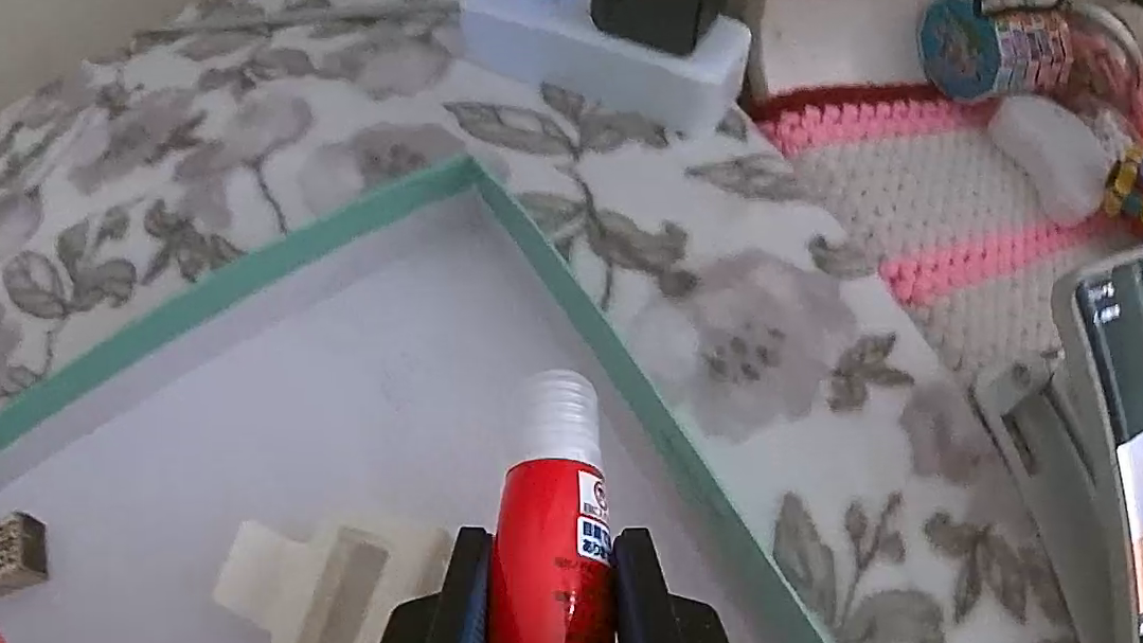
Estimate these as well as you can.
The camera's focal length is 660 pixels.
- Width across the white cap, please. Report lengths in inches. Number only.
= 0.6
- How far away does the white cap sit from the point where this was shot? Report lengths in inches. Number only.
= 4.8
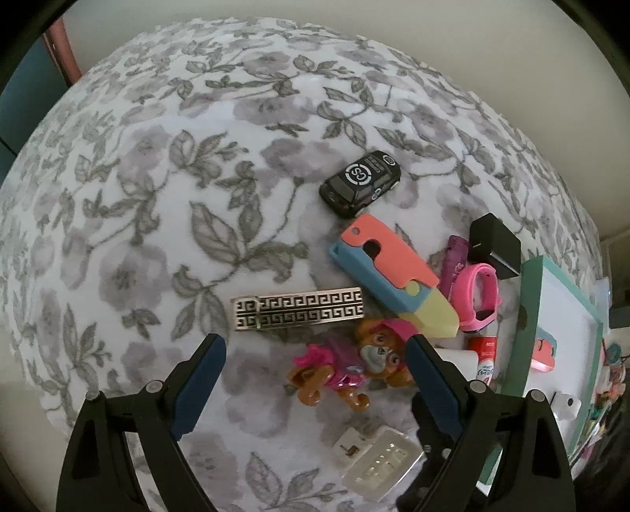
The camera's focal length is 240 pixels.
- Width across the patterned metal bar, please. Report lengths in inches. Number only.
= 0.8
- How far away does the patterned metal bar sit from the point where this was shot? Report lengths in inches. Number only.
= 5.6
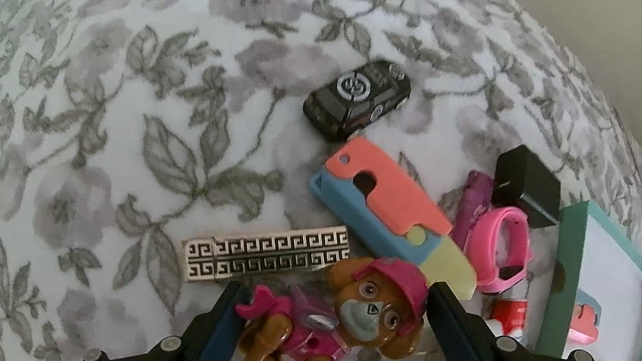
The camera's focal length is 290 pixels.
- Width across the silver patterned bar, please. Report lengths in inches. Number only.
= 0.7
- How far away does the silver patterned bar sit from the point where this was shot? Report lengths in inches. Number only.
= 5.1
